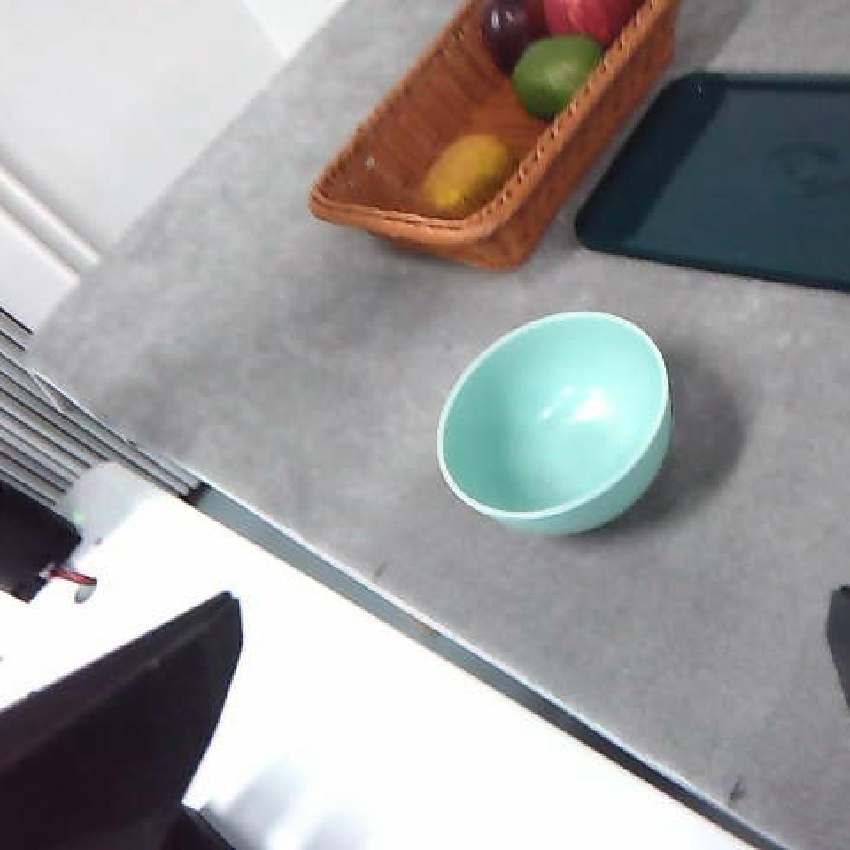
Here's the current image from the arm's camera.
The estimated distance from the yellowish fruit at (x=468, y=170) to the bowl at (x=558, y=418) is 7.8 in.
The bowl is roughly 4.5 in across.
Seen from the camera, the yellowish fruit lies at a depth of 20.9 in.
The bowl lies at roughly 17.2 in from the camera.
